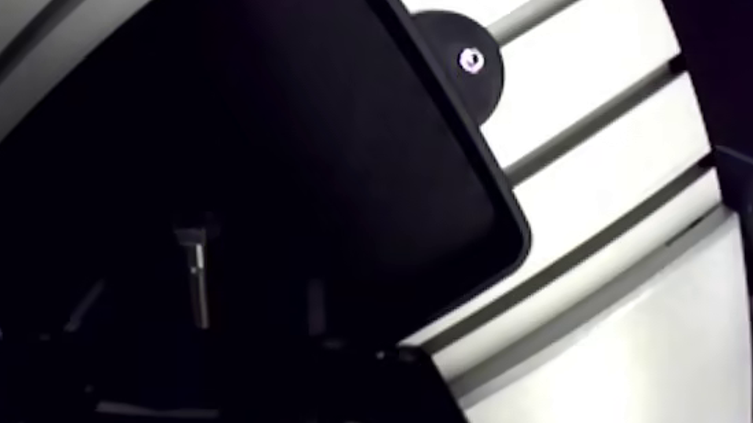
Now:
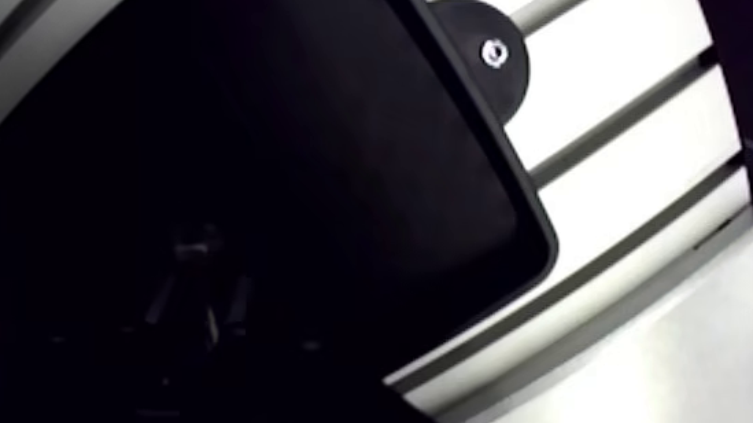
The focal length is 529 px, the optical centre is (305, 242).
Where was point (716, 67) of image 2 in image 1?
[685, 75]
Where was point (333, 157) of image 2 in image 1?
[325, 153]
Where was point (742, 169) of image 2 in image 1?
[713, 170]
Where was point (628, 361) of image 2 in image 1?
[604, 350]
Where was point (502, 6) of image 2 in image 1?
[480, 18]
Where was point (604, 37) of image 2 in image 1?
[576, 46]
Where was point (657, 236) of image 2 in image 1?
[630, 232]
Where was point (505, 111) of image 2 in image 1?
[481, 113]
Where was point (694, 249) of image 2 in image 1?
[667, 245]
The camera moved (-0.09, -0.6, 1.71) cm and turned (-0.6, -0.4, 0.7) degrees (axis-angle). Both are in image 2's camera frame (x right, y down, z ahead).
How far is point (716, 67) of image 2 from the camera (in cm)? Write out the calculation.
Match in image 1: (685, 75)
Lens distortion: too large to triangulate
Depth by eye ≈ 15.0 cm
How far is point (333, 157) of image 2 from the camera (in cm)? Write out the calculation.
Match in image 1: (325, 153)
Lens distortion: small
Without the rotation = (325, 153) rotated by (0.6, 0.4, -0.7) degrees = (328, 147)
Disparity in y = 147 − 157 = -10 px
Pixels from centre = 147 − 242 = -95 px
Depth = (focal length × move down − pixels from centre × move ahead) / disparity = (529 × (-0.6) − (-95) × 1.71) / (-10) = (-317.4 − (-162.45)) / (-10) = -154.95 / (-10) = 15.5 cm
